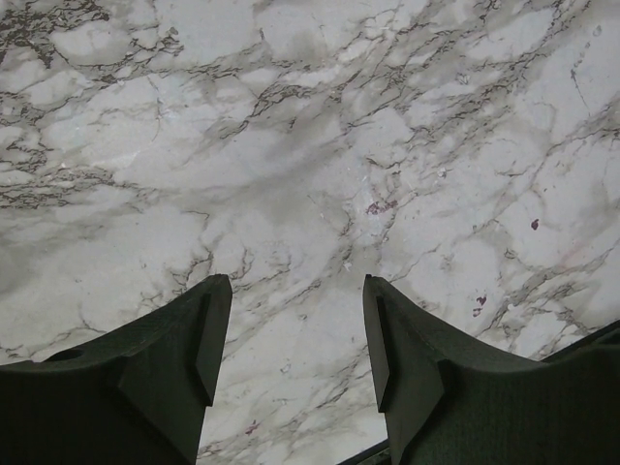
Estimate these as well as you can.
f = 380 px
From the viewpoint of this photo, the spot at pixel (311, 415) is 31.6 centimeters away.
When the spot at pixel (387, 303) and the spot at pixel (436, 237) are compared by distance to the camera, the closer is the spot at pixel (387, 303).
Looking through the camera, the spot at pixel (386, 319) is about 11.0 centimeters away.
In the real scene, the spot at pixel (142, 61) and the spot at pixel (311, 415) are separated by 28.7 centimeters, point to point.
From the viewpoint of this photo, the spot at pixel (534, 272) is 33.7 centimeters away.
Between the spot at pixel (450, 371) and the spot at pixel (142, 61), the lens is nearest to the spot at pixel (450, 371).
